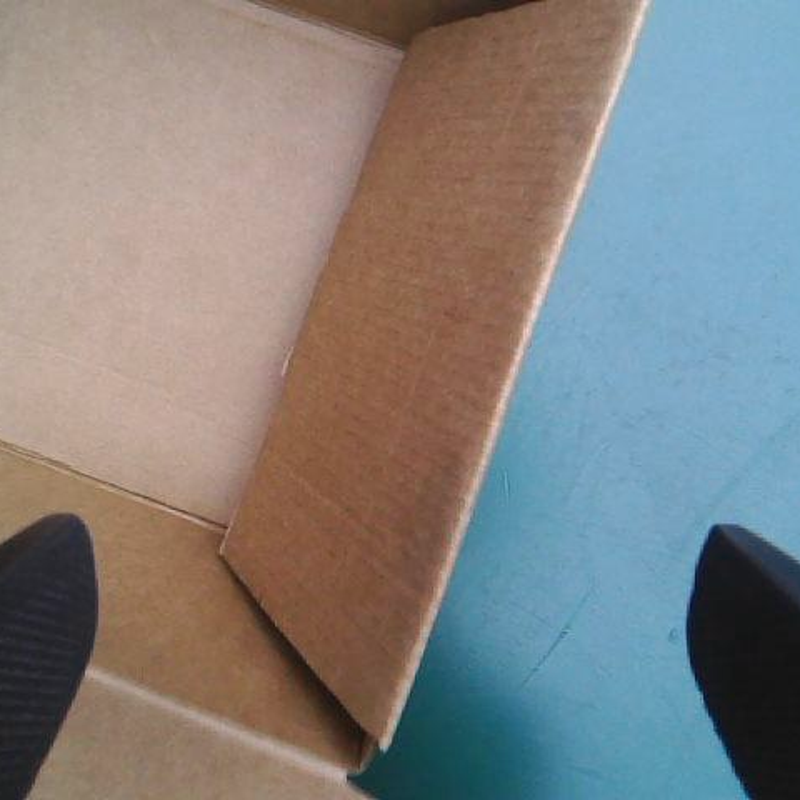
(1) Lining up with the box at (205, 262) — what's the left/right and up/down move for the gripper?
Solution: Go 6.6 cm left and 0.3 cm up.
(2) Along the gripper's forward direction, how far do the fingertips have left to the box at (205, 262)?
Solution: 18.2 cm from the fingertips.
